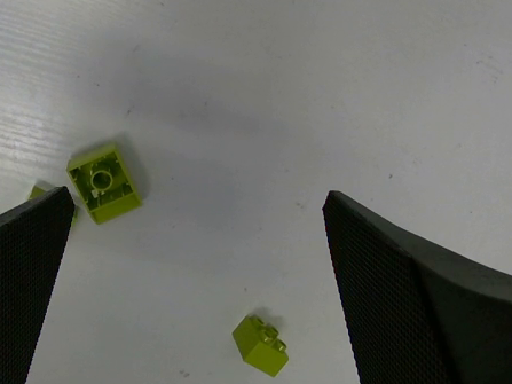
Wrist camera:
Q1. Can you estimate how wide the yellow-green lego at [262, 351] actually is (centimeters)?
A1. 4.3

Q2. What's the camera's distance to the yellow-green lego at [262, 351] (centimeters)?
A2. 32.3

